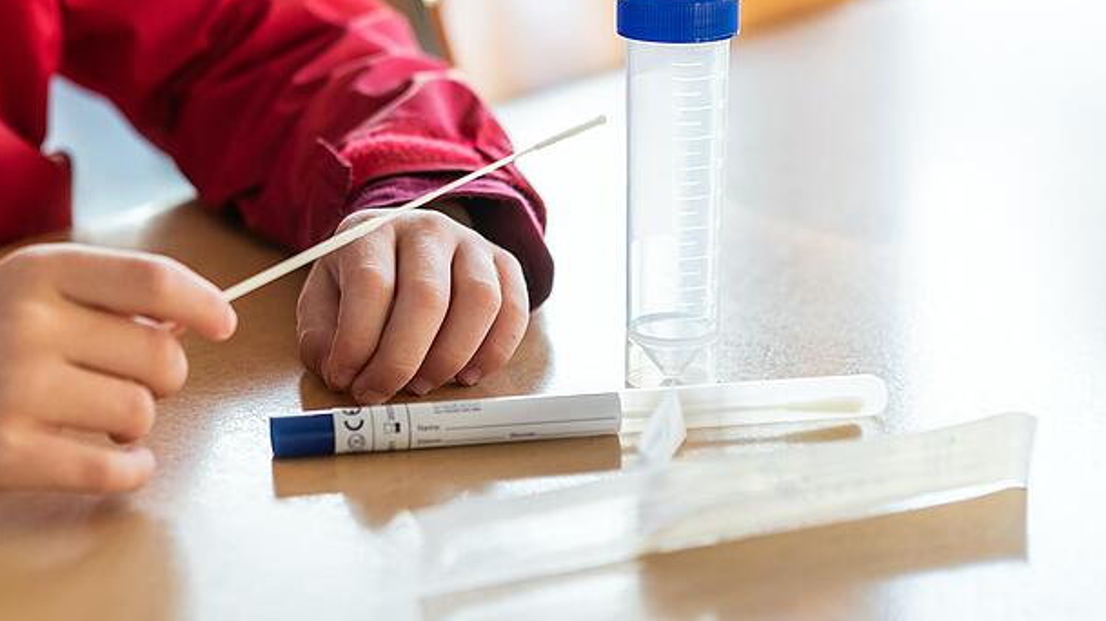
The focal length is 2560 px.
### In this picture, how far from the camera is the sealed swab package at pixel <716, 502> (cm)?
67.0 cm.

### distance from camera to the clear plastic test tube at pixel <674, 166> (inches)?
29.8 in.

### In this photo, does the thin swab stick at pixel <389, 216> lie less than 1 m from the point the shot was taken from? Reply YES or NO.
YES.

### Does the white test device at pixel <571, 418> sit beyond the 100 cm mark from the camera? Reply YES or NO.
NO.

